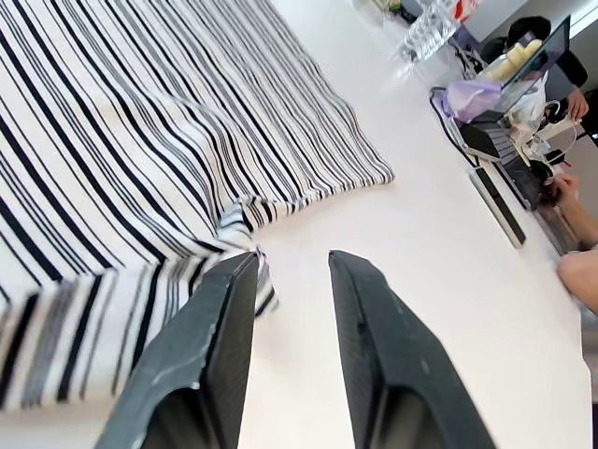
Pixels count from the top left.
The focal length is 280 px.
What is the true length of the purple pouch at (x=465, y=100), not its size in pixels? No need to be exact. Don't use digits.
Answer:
one hundred six millimetres
